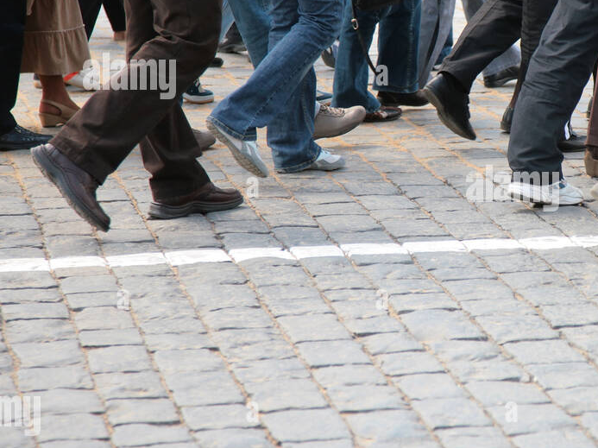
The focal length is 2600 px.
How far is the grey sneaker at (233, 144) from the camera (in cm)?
1077.3
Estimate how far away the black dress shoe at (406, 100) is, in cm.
1461.7
